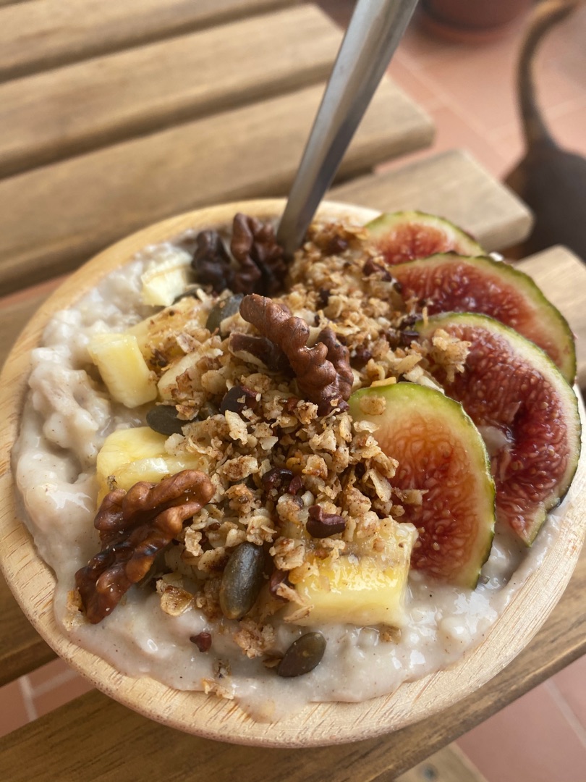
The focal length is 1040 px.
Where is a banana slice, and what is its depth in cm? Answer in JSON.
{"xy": [359, 584], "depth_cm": 19.6}
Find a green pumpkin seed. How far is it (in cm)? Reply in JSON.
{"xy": [241, 580], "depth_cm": 19.5}
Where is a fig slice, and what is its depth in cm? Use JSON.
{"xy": [438, 475], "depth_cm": 21.8}
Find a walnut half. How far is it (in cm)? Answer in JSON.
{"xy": [136, 536], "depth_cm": 19.9}
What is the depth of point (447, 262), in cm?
24.4
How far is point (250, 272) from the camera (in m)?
0.244
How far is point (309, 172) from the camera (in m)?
0.235
